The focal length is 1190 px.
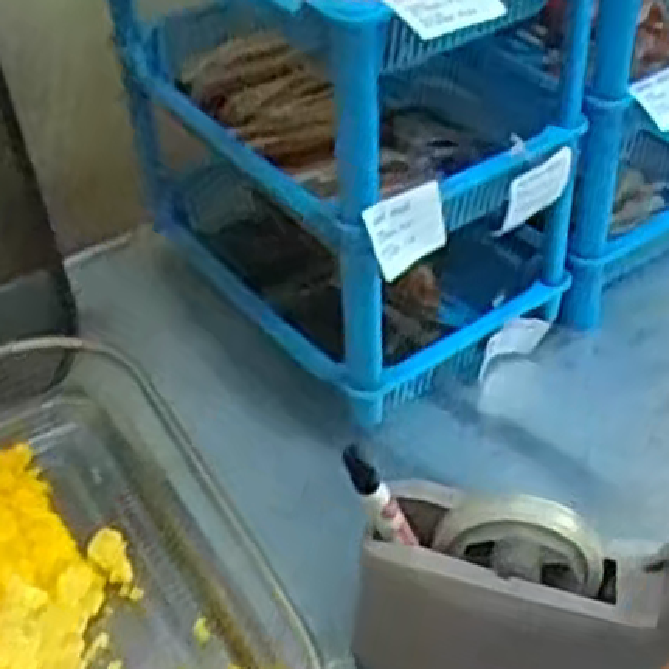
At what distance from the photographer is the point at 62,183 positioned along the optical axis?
0.99 m

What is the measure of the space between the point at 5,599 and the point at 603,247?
1.549 ft

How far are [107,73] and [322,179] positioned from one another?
0.27m

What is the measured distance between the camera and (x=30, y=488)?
0.76 m

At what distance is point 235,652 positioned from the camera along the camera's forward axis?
0.72 meters

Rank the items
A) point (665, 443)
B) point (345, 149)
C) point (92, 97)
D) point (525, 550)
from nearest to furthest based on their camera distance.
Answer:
point (525, 550) < point (345, 149) < point (665, 443) < point (92, 97)

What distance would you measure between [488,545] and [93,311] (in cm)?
45.1

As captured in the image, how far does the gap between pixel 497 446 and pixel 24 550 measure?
12.43 inches

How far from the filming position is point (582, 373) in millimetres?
865

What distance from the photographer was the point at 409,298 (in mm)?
921

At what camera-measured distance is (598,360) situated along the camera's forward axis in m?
0.87

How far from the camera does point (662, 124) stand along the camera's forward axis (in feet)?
2.65

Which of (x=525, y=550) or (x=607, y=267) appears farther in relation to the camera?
(x=607, y=267)

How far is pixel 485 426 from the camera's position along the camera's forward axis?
0.83 meters

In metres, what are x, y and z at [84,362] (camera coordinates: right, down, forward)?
(-0.164, 0.018, 0.807)

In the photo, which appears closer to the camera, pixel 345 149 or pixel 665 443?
pixel 345 149

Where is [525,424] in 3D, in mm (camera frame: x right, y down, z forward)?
(135, 63, 835)

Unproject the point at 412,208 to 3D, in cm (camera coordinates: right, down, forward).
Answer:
(4.5, -7.3, 68.6)

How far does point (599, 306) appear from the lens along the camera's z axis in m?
0.88

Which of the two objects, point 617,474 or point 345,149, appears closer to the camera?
point 345,149

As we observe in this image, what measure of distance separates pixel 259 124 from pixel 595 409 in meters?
0.31

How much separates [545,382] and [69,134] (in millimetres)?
428

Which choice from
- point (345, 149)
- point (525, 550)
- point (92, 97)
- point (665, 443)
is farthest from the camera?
point (92, 97)
